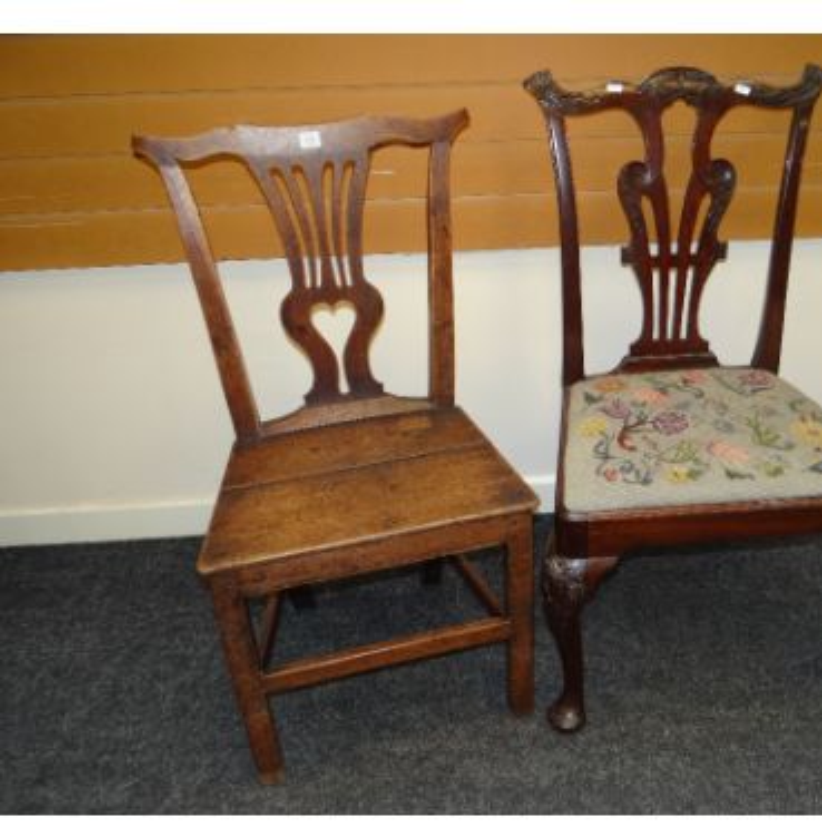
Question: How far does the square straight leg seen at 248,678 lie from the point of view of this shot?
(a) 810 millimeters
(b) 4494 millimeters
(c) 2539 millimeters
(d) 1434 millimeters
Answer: d

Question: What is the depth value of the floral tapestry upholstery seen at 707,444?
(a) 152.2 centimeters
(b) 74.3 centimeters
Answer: a

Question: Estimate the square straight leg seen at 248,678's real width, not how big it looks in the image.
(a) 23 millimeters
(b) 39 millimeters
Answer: b

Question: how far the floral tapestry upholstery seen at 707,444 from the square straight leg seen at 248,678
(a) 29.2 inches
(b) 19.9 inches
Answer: a

